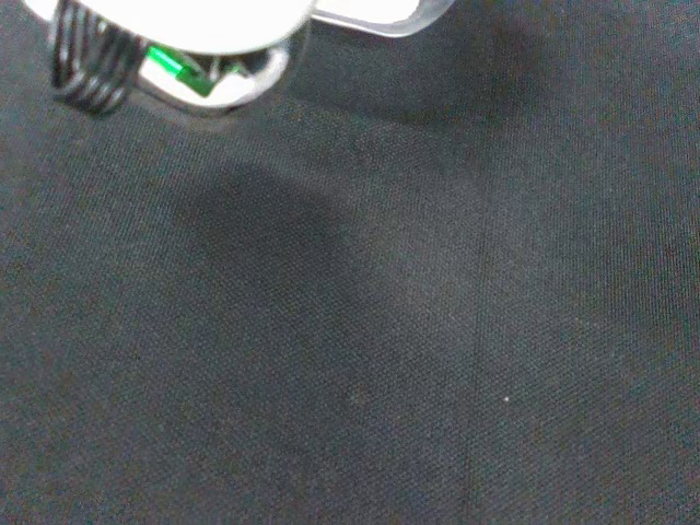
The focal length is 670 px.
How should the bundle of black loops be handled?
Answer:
Gently, without pulling or snagging it
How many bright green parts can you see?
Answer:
One
Let me check the distance from point (111, 253) to the spot near (377, 20). (in mm) A rough figure will do. Leave out the unit.
Answer:
78
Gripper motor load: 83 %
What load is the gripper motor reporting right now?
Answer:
83 %
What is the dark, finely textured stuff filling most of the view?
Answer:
Black woven fabric
What is the depth value of the spot near (377, 20) (mm)? A rough figure will do. Leave out the unit.
Answer:
152
